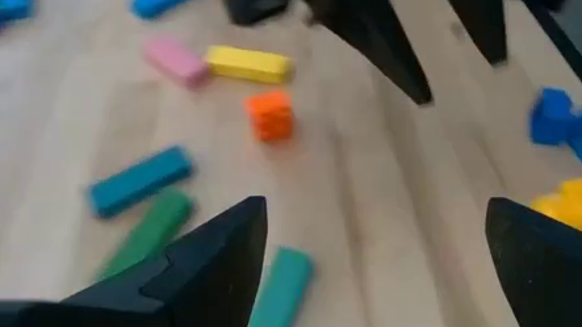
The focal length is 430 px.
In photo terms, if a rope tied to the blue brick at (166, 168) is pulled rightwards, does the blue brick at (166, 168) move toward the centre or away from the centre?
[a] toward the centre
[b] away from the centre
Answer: [a] toward the centre
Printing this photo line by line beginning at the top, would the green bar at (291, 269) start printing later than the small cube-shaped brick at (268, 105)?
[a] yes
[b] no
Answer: [a] yes
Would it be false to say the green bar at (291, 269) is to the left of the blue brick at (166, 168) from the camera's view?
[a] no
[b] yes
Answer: [b] yes
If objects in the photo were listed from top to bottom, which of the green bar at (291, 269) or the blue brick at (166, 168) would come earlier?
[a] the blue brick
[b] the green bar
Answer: [a] the blue brick
